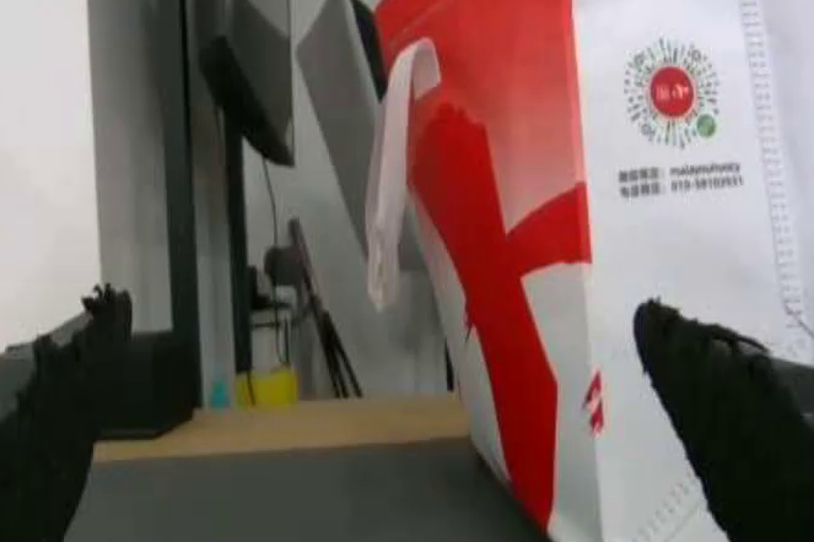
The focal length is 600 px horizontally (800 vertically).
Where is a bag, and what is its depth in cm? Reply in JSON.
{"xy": [581, 130], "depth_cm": 29.5}
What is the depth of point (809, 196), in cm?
27.8
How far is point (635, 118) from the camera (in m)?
0.29
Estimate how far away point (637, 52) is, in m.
0.29
